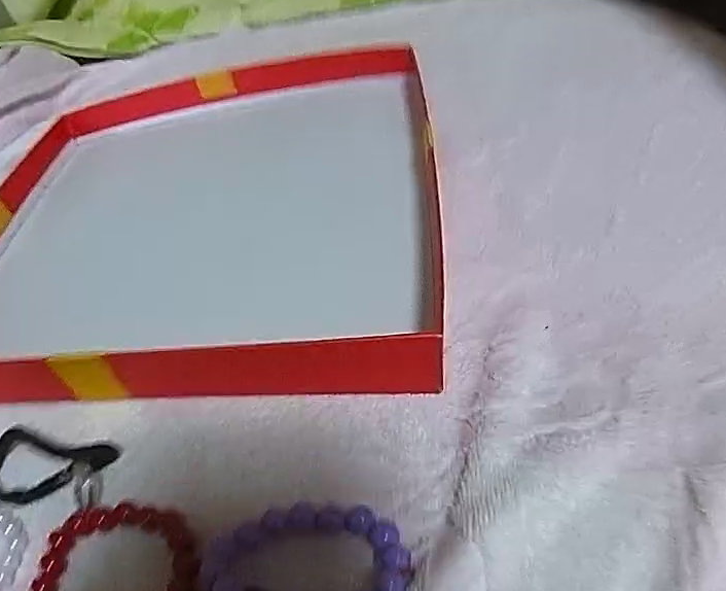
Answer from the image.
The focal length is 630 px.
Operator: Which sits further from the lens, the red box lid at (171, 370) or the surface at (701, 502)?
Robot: Looks like the red box lid at (171, 370).
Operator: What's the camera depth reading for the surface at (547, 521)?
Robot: It's 18.3 cm away.
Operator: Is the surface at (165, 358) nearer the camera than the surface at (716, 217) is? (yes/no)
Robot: yes
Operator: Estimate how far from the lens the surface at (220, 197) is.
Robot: About 33.8 cm from the camera.
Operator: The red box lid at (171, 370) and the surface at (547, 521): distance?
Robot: Estimated: 14.4 cm.
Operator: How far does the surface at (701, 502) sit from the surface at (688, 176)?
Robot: ~20.1 cm
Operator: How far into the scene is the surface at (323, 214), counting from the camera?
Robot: It's roughly 31.1 cm from the lens.
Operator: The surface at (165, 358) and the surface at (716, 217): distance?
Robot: I get 27.4 cm.
